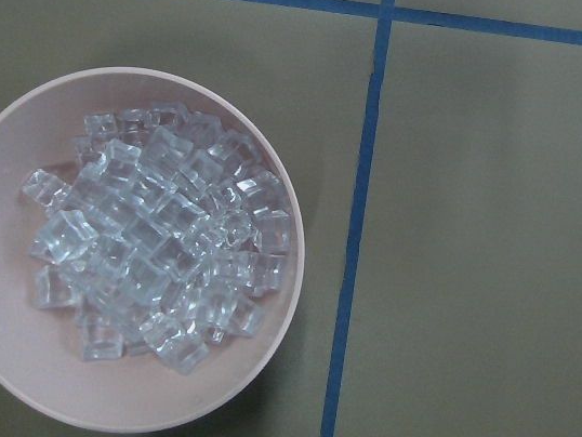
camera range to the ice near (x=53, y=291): 32 cm
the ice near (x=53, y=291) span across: 2 cm
